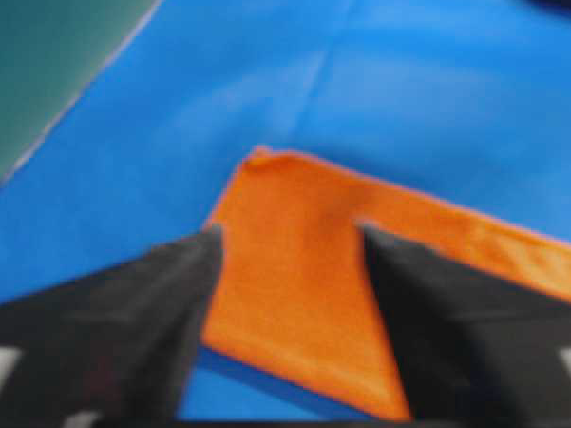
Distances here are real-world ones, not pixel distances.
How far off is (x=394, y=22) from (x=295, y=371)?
0.333 metres

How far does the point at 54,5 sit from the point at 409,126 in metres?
0.312

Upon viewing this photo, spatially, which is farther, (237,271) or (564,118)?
(564,118)

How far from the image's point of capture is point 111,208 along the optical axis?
386 millimetres

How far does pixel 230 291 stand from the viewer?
0.351m

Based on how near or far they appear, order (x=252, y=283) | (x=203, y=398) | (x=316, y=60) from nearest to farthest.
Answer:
(x=203, y=398) < (x=252, y=283) < (x=316, y=60)

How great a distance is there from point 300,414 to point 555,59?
0.366m

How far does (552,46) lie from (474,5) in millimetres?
80

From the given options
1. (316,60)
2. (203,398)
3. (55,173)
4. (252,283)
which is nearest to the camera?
(203,398)

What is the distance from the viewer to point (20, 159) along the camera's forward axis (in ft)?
1.344

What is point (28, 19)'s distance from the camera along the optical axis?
488 mm

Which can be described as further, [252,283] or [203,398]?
[252,283]

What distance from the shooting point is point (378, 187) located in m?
0.401

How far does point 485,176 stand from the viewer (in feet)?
1.356

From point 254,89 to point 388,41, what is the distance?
0.128m

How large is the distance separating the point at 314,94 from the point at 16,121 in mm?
219

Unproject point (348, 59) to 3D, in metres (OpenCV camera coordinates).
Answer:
(0.051, -0.125, 0.489)

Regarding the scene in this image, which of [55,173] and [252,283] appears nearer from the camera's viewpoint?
[252,283]

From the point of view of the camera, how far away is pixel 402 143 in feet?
1.413

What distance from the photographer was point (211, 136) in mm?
430

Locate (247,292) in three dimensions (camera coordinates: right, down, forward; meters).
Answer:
(-0.022, 0.045, 0.351)

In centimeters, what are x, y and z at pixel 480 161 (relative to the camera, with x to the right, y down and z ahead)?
(13.5, -3.7, 42.2)

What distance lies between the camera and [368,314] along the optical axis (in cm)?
34.2
